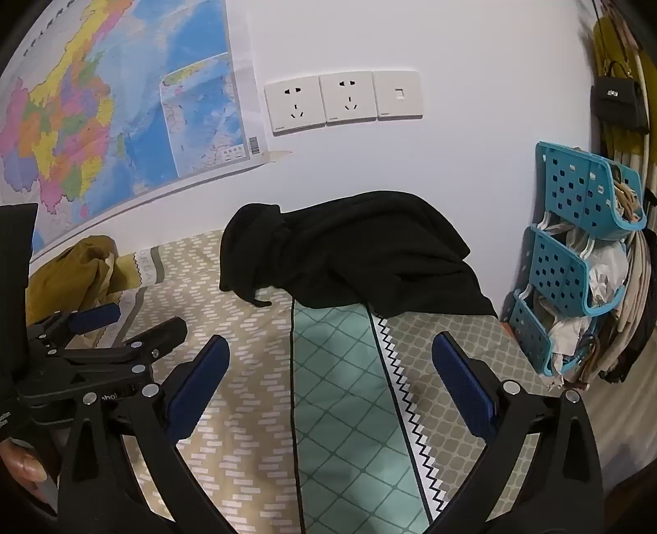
Between the point at (387, 228) and the point at (411, 411), how far is it?
[a] 24.0 centimeters
[b] 12.2 centimeters
a
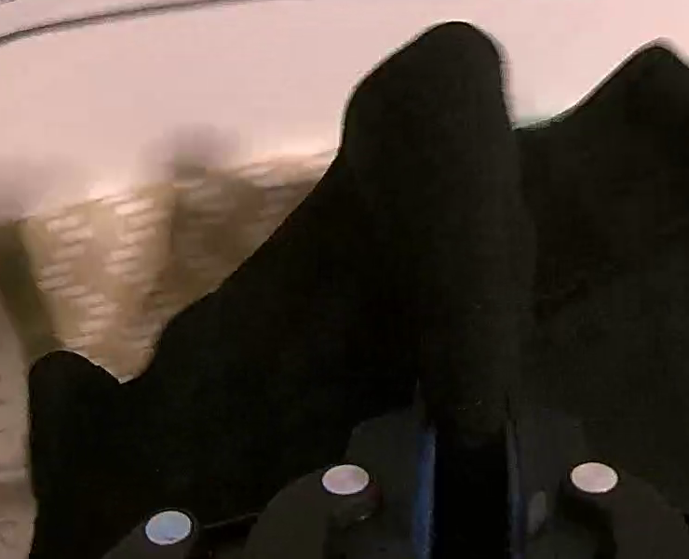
Between the point at (131, 43) and the point at (13, 305), how far is it?
[a] 8.0 centimeters
[b] 13.2 centimeters
b
